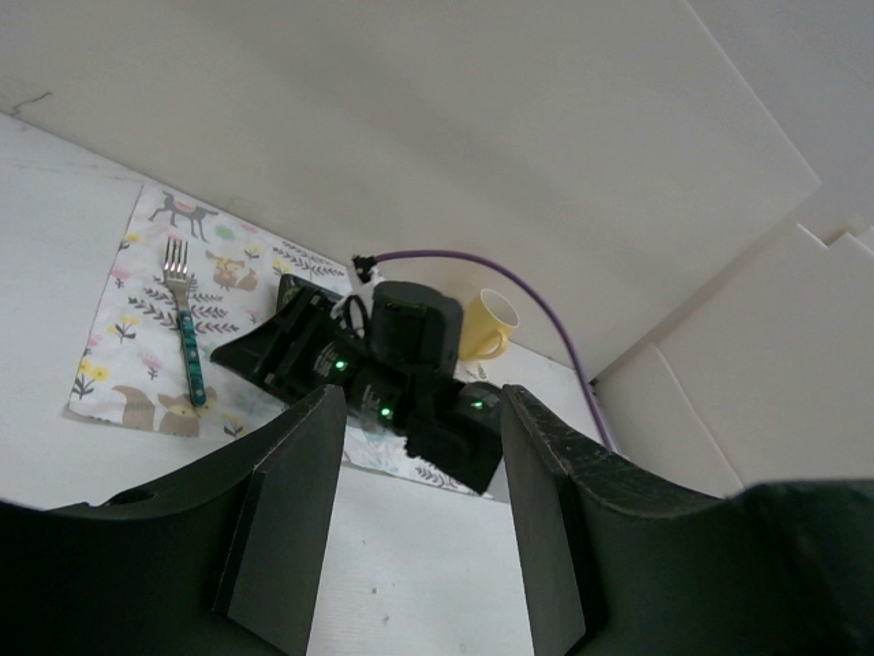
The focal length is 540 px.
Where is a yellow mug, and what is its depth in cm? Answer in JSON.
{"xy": [489, 321], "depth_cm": 80.8}
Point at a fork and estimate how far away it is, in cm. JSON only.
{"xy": [178, 280], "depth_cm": 59.1}
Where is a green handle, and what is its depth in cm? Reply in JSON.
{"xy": [189, 342], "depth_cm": 54.0}
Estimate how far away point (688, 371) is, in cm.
100.8
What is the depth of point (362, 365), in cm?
44.6
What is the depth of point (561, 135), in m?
0.742
